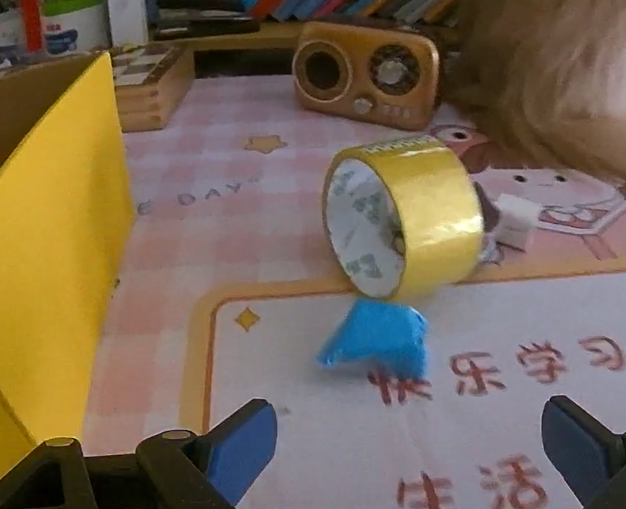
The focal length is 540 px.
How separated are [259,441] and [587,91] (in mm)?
414

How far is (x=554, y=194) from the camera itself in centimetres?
37.3

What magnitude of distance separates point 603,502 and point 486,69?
469 mm

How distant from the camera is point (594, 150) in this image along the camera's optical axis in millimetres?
403

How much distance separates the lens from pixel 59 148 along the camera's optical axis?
0.736 feet

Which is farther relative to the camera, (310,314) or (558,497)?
(310,314)

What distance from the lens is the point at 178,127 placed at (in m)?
0.475

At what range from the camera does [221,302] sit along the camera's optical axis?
11.32 inches

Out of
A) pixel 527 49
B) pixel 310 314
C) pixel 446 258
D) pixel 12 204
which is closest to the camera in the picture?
pixel 12 204

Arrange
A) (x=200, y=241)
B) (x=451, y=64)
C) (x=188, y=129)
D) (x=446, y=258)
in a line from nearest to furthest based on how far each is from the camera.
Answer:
(x=446, y=258)
(x=200, y=241)
(x=188, y=129)
(x=451, y=64)

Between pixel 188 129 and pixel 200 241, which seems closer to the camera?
pixel 200 241

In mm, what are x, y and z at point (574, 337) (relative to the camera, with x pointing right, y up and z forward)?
(137, -43, 256)

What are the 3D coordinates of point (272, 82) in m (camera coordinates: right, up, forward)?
(-0.048, 0.184, 0.559)

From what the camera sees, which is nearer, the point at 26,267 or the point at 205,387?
the point at 26,267

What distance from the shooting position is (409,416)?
0.736 ft

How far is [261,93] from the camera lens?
0.535m

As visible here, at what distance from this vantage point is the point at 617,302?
0.905ft

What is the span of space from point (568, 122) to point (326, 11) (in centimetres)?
34.8

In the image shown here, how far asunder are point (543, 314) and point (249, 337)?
15.8 centimetres

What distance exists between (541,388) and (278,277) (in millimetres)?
154

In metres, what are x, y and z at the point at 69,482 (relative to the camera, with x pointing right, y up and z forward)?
(-0.043, -0.037, 0.078)

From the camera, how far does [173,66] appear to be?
0.496 meters

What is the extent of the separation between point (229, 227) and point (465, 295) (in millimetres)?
155
